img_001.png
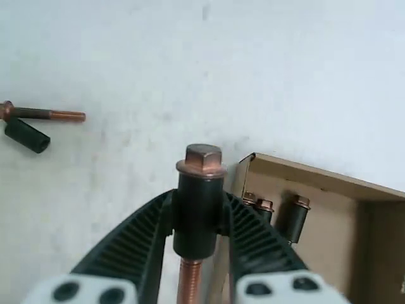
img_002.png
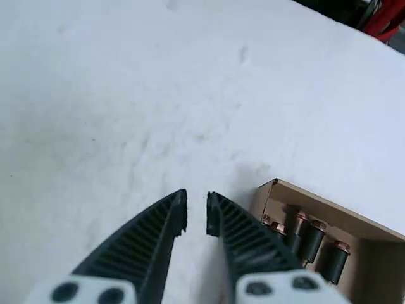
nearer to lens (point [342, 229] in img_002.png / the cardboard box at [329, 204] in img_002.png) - the cardboard box at [329, 204] in img_002.png
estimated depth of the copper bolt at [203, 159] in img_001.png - 112 mm
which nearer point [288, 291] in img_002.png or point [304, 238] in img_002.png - point [288, 291] in img_002.png
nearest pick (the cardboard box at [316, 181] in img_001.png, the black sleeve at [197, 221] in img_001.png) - the black sleeve
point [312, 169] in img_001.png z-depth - 250 mm
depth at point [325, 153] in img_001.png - 312 mm
